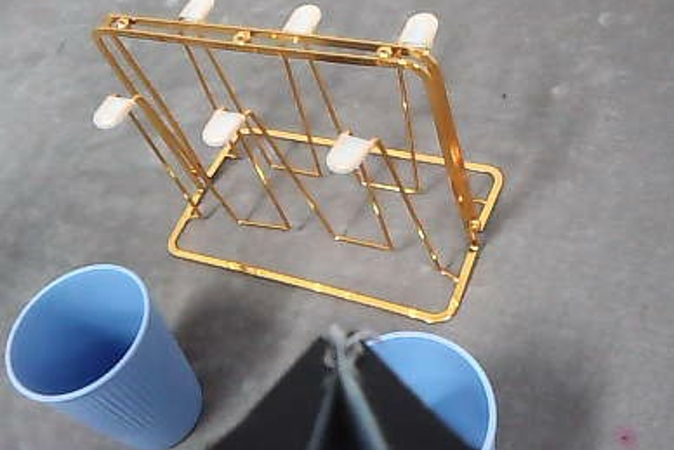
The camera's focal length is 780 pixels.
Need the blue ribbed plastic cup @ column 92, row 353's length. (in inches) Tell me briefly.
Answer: I'd guess 4.6 inches.
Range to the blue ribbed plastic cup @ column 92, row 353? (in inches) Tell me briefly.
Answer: That's 19.2 inches.
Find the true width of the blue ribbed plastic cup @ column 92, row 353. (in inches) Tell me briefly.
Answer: Around 3.1 inches across.
